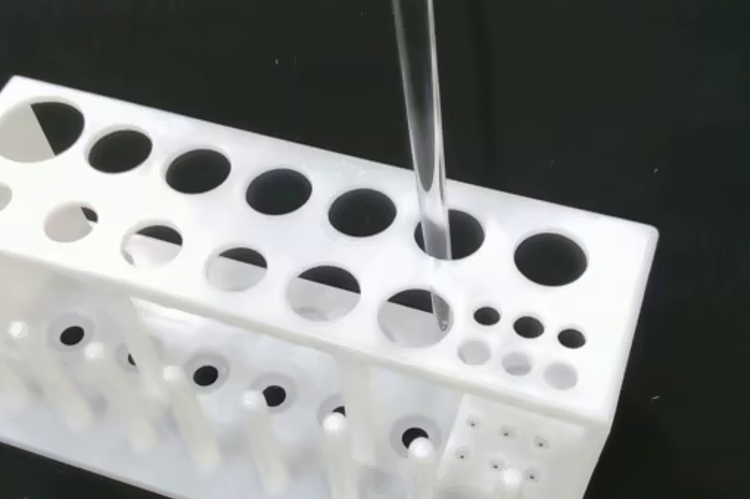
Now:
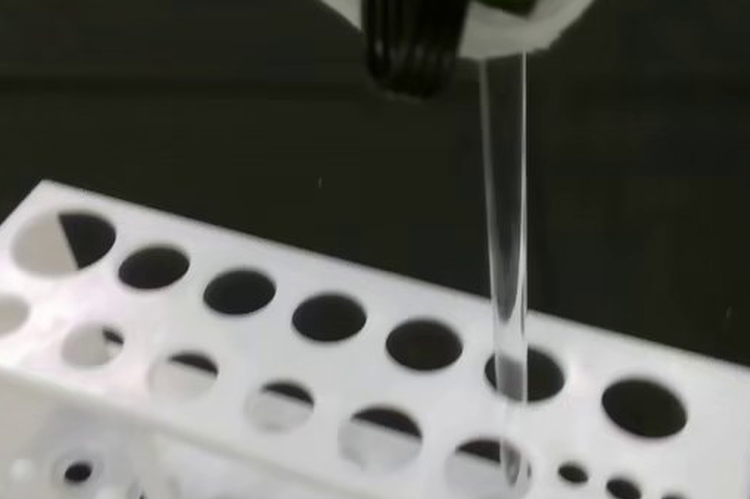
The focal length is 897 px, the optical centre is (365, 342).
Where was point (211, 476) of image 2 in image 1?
[189, 334]
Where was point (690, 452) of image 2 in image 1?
[585, 294]
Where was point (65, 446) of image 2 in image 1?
[56, 312]
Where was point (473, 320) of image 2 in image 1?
[404, 190]
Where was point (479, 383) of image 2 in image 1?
[410, 245]
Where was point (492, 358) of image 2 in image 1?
[420, 222]
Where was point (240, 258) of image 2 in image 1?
[197, 141]
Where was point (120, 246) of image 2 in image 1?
[88, 133]
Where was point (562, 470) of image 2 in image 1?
[477, 314]
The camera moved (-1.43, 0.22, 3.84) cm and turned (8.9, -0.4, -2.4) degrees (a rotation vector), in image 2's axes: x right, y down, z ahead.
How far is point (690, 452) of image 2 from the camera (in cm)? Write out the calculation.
Match in image 1: (585, 294)
Lens distortion: small
Corrected for the turn = (585, 294) rotated by (-8.9, 0.4, 2.4) degrees = (592, 443)
Parallax in x = 592 − 690 = -98 px
Pixels from centre = 592 − 365 = 227 px
Depth = (focal length × move right − pixels from centre × move ahead) ÷ parallax = (897 × (-1.43) − 227 × 3.84) ÷ (-98) = (-1282.71 − 871.68) ÷ (-98) = -2154.39 ÷ (-98) = 22.0 cm
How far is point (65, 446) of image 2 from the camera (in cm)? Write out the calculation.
Match in image 1: (56, 312)
Lens distortion: small
Corrected for the turn = (56, 312) rotated by (-8.9, 0.4, 2.4) degrees = (60, 439)
Parallax in y = 439 − 446 = -7 px, too small to triangulate
Depth by eye ≈ 32.7 cm
